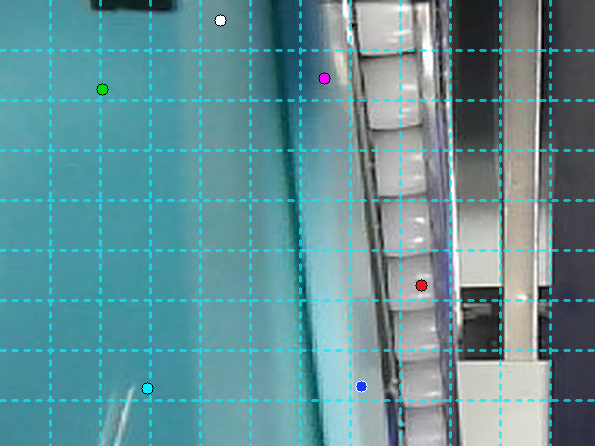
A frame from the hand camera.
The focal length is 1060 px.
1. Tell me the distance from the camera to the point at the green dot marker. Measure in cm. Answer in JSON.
{"result_cm": 22}
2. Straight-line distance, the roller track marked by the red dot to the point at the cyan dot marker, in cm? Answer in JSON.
{"result_cm": 30}
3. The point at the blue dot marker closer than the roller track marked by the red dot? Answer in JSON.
{"result": true}
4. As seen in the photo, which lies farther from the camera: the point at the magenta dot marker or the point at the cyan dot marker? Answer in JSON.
{"result": "point at the cyan dot marker"}
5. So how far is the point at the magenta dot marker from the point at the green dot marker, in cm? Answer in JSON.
{"result_cm": 13}
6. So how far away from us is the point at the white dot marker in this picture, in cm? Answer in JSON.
{"result_cm": 9}
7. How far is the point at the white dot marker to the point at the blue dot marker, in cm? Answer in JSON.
{"result_cm": 4}
